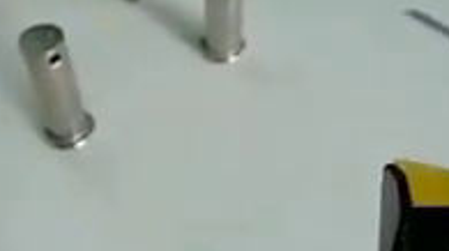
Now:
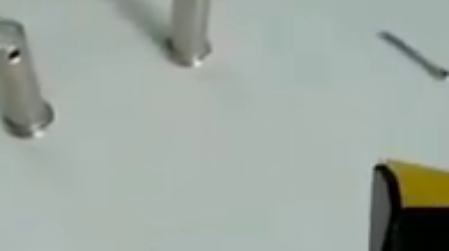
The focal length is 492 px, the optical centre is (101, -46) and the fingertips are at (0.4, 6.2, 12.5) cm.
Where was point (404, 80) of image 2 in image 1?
[433, 55]
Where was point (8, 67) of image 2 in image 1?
[48, 75]
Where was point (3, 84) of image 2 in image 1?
[42, 94]
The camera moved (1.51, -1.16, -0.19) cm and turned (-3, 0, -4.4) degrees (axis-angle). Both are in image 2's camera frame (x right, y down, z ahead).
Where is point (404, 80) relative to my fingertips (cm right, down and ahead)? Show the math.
Match in image 1: (433, 55)
Lens distortion: too large to triangulate
Depth by eye ~ 23.4 cm
Right of the camera ~ 17.1 cm
Down from the camera ~ 7.2 cm
From the fingertips = (right, down, depth) - fingertips = (17.1, 7.2, 23.4) - (0.4, 6.2, 12.5) = (16.7, 1.0, 10.9) cm
If I closed now, would that point be between the fingertips? no
